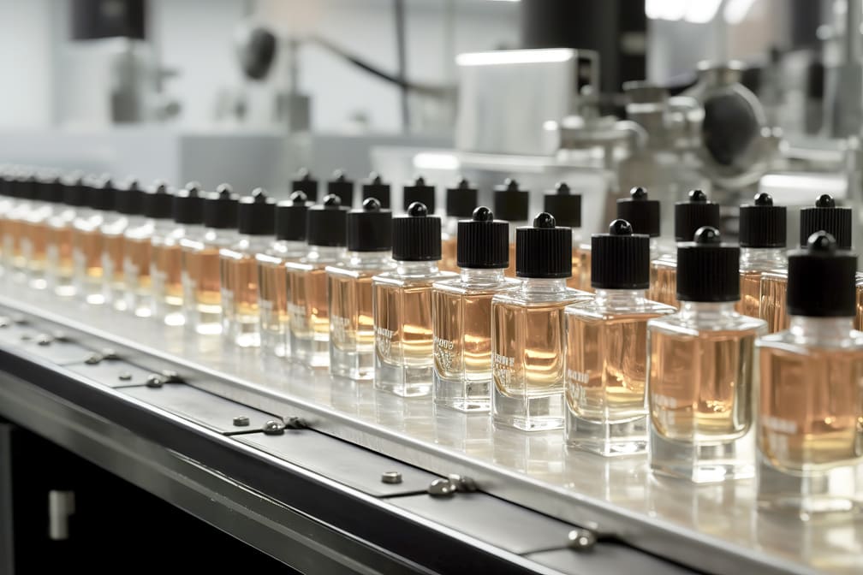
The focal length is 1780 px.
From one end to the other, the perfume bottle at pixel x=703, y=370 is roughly 4.1 inches.
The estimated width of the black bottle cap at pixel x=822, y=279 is 1.0 inches.
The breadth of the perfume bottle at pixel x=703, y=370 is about 1.7 inches.
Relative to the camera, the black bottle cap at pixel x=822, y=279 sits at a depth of 27.3 inches.
